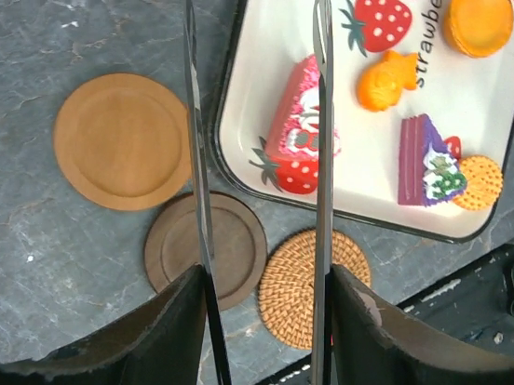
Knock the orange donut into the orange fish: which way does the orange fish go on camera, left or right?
left
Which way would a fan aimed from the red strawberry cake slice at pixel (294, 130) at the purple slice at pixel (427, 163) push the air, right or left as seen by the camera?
right
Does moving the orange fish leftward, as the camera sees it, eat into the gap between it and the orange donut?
no
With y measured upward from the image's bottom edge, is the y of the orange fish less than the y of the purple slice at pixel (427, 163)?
no
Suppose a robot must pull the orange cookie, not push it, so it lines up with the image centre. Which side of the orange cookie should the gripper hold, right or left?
left
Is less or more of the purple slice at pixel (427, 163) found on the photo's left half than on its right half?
less
